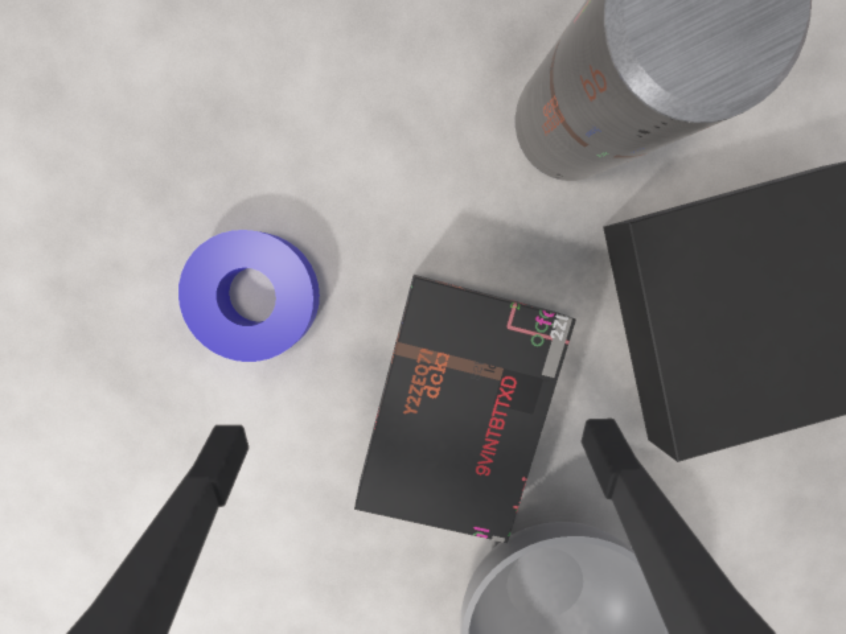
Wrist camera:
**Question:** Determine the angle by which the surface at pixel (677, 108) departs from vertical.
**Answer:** 45 degrees

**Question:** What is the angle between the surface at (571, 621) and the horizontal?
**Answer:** 26 degrees

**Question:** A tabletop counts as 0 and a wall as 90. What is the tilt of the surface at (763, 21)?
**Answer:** 0 degrees

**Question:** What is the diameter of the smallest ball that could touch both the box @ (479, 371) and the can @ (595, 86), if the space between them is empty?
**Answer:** 7 centimetres

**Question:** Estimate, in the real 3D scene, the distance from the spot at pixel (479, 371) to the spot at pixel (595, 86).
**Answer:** 14 centimetres

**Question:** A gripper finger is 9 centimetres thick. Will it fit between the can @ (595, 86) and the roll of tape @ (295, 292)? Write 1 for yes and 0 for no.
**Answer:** 1

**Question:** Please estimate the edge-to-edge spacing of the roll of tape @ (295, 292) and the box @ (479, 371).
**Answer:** 5 centimetres

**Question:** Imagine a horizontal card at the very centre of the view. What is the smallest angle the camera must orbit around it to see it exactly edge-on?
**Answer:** 82 degrees

